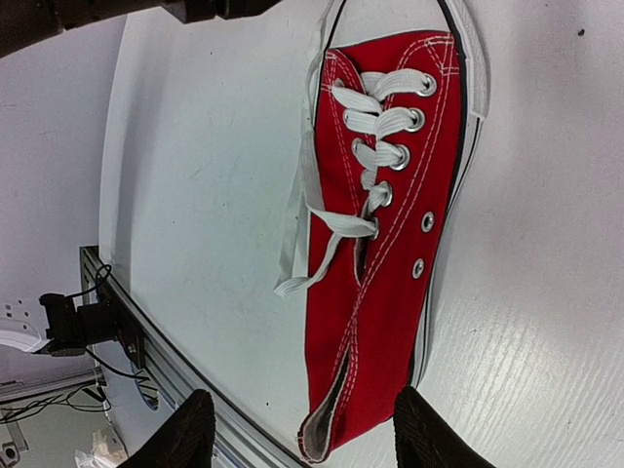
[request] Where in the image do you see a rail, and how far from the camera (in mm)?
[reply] column 149, row 342, 402 millimetres
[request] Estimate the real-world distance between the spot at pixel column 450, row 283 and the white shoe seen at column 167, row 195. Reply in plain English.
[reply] This photo doesn't show any white shoe.
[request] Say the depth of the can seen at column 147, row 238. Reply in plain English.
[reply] I don't see the can anywhere in the frame.
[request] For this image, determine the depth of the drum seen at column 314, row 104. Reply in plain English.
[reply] This photo doesn't show any drum.
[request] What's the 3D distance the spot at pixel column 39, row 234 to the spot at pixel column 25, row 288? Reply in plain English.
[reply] That's roughly 113 millimetres.
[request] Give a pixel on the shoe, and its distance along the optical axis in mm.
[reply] column 390, row 224, 125 millimetres
